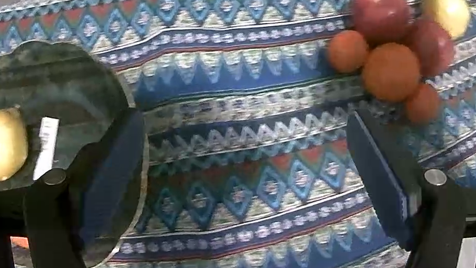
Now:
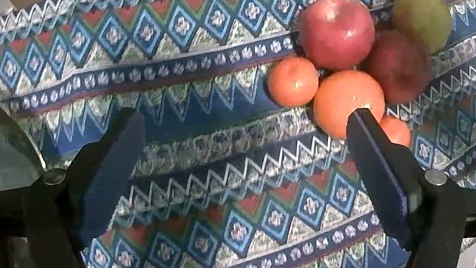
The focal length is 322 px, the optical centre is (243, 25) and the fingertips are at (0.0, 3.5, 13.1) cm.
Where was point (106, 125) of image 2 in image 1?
[191, 76]
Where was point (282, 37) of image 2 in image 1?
[336, 19]
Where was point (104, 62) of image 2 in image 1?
[191, 24]
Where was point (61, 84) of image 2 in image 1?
[145, 42]
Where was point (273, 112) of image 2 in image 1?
[330, 77]
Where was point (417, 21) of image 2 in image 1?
[442, 11]
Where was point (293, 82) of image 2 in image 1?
[347, 51]
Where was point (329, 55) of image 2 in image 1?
[376, 30]
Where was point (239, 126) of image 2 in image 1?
[303, 86]
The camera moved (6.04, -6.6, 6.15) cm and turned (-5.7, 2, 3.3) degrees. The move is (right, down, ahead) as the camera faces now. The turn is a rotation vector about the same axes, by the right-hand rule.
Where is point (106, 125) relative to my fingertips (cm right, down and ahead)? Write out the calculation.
Match in image 1: (191, 76)
Lens distortion: too large to triangulate
Depth by eye ≈ 25.9 cm
Right of the camera ≈ -12.2 cm
Down from the camera ≈ 8.9 cm
Offset = (right, down, depth) - fingertips = (-12.2, 8.9, 25.9) - (0.0, 3.5, 13.1) = (-12.2, 5.4, 12.8) cm
Between the fingers? no
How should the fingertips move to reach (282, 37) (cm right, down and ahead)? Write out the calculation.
Match in image 1: (336, 19)
Lens distortion: small
Without the rotation = (336, 19) rotated by (5.7, -2, -3.3) degrees = (323, -18)
Disparity in y = -18 - 37 = -55 px
Pixels from centre = -18 - 25 = -43 px
Depth = (focal length * move down - pixels from centre * move ahead) / disparity = (322 * (-6.6) - (-43) * 6.15) / (-55) = (-2125.2 - (-264.45)) / (-55) = -1860.75 / (-55) = 33.8 cm
Right of the camera = (x - centre x) * depth / focal length = (282 - 243) * 33.8 / 322 = 4.1 cm
Down from the camera = (y - centre y) * depth / focal length = (37 - 25) * 33.8 / 322 = 1.3 cm
Offset = (right, down, depth) - fingertips = (4.1, 1.3, 33.8) - (0.0, 3.5, 13.1) = (4.1, -2.2, 20.7) cm
Between the fingers? no
